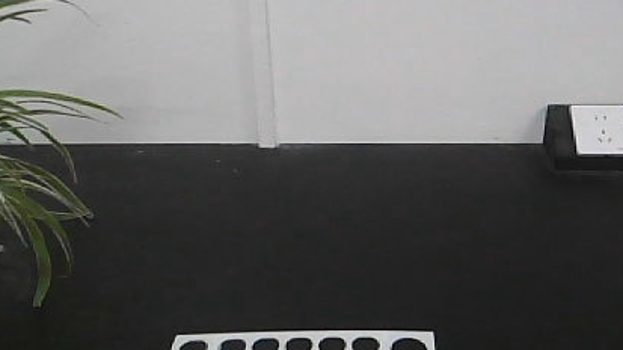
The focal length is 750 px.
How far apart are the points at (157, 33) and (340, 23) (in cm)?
26.5
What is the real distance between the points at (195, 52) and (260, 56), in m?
0.10
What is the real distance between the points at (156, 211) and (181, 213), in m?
0.04
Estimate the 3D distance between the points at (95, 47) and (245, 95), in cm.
22.8
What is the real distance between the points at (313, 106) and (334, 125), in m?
0.04
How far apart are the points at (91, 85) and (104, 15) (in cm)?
11.2
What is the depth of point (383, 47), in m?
1.09
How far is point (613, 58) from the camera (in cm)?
109.7
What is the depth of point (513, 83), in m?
1.11
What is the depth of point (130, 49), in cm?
109.9
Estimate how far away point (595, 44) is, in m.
1.09
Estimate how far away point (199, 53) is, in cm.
109.3
